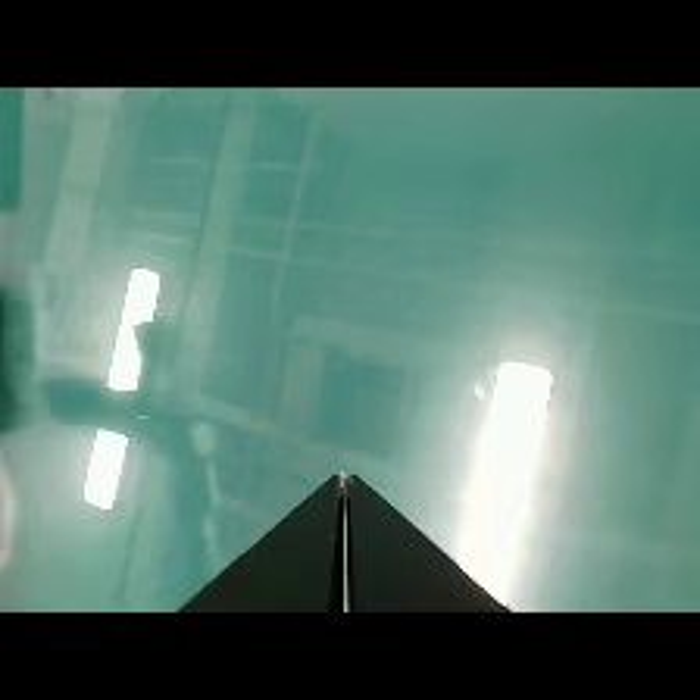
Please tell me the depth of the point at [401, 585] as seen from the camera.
About 11.2 cm from the camera.
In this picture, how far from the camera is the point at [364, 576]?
Approximately 12.0 cm.
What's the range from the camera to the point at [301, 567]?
11.9 cm, roughly.
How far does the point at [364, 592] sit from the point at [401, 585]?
Somewhere around 0.7 cm.
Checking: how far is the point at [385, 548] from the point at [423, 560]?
I get 0.7 cm.
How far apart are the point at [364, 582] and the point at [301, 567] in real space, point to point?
~1.1 cm
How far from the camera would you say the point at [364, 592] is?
I'd say 11.6 cm.
